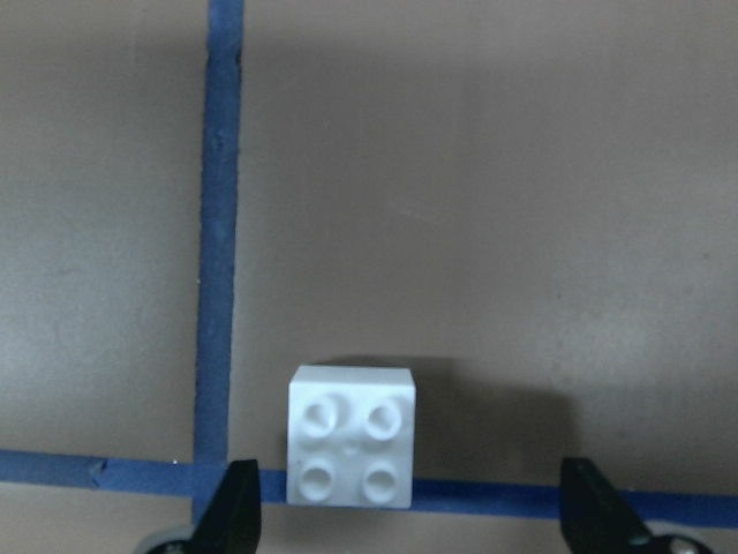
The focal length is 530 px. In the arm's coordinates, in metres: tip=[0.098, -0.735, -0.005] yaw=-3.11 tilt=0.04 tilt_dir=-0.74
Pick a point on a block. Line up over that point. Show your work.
Block: pixel (352, 414)
Going straight down, the gripper lands at: (413, 470)
Offset right in the picture: about -0.016 m
Offset up in the picture: about 0.024 m
Picture right, in the arm's axes = (cos(yaw), sin(yaw)) = (cos(-3.11), sin(-3.11)) = (-1.000, -0.032)
Picture up, in the arm's axes = (-sin(yaw), cos(yaw)) = (0.032, -1.000)
Move = offset right * picture right + offset up * picture up = -0.016 * (-1.000, -0.032) + 0.024 * (0.032, -1.000) = (0.017, -0.023) m
Goal = tip + move = (0.098, -0.735) + (0.017, -0.023) = (0.115, -0.758) m
Length of the move = sqrt(0.017^2 + (-0.023)^2) = 0.029 m
Lined up before the move (within 0.02 m)? 0.029 >= 0.02, so no
